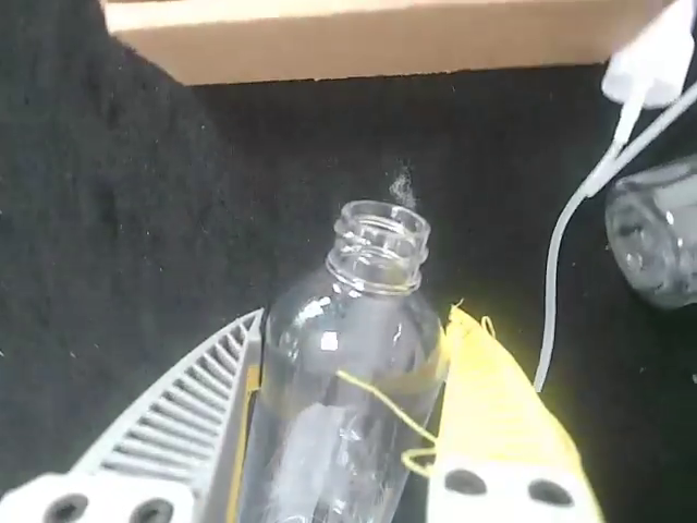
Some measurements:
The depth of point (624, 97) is 7 inches.
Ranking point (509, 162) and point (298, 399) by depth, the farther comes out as point (509, 162).
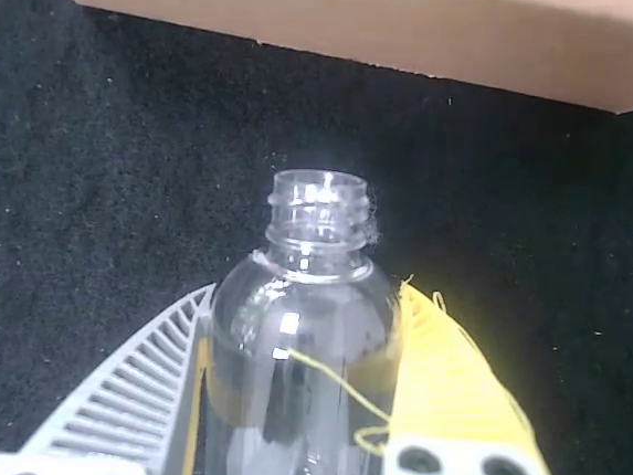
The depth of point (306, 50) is 6 inches.
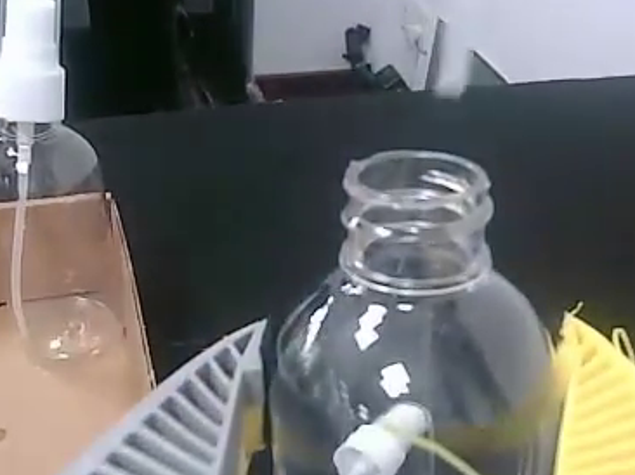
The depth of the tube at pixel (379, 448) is 5 inches.
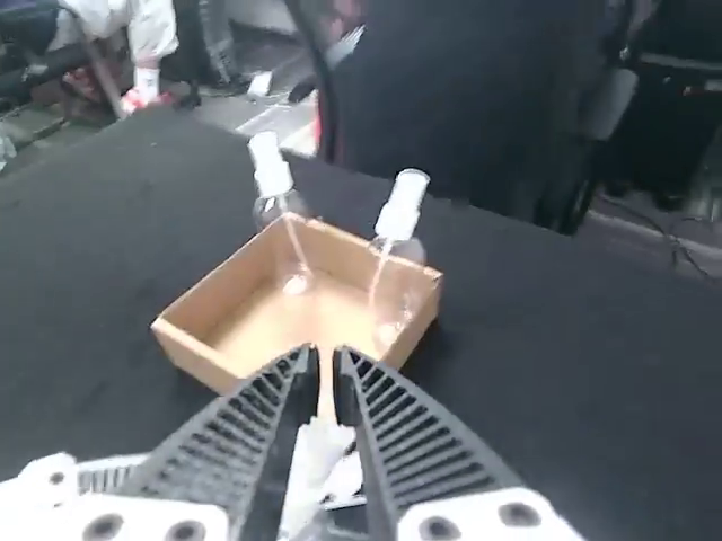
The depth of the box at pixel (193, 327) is 15 inches.
